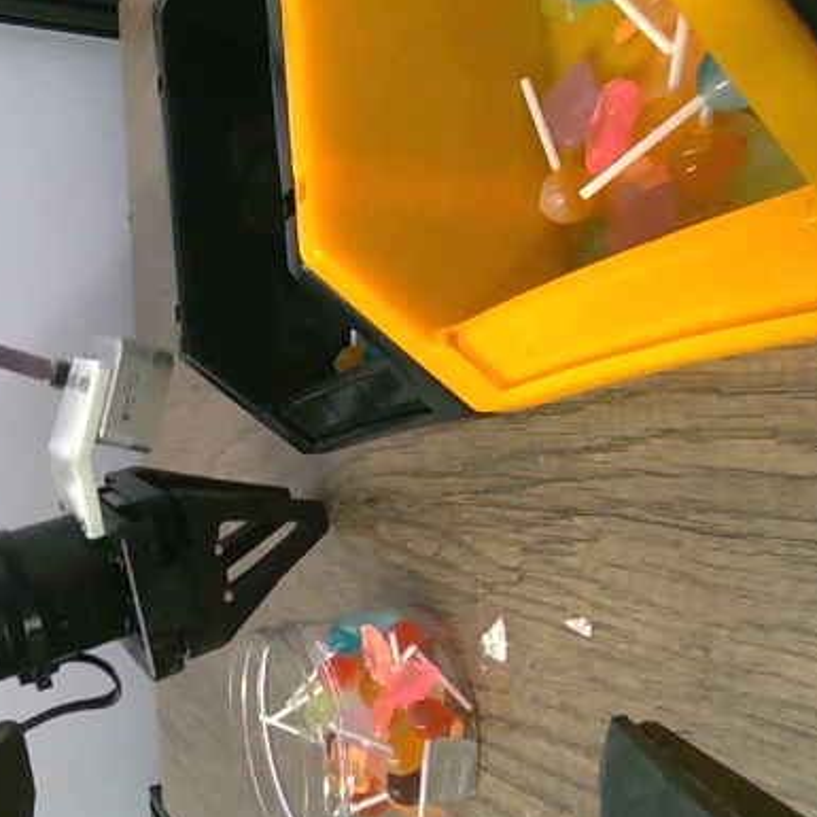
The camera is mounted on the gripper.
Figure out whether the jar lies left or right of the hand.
Right
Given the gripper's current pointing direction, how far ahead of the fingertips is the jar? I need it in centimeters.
16.4 centimetres
